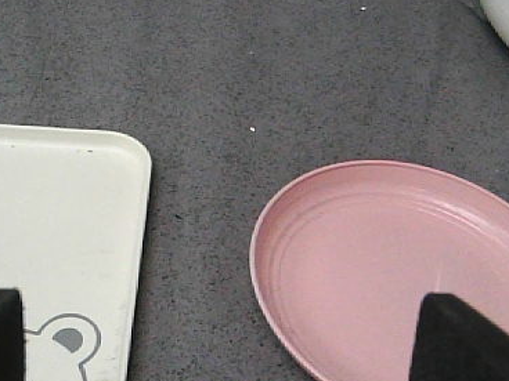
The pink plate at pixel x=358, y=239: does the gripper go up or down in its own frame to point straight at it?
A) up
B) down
B
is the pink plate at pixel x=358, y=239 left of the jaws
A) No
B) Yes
A
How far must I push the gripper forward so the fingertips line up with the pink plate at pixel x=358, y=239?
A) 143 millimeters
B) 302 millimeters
B
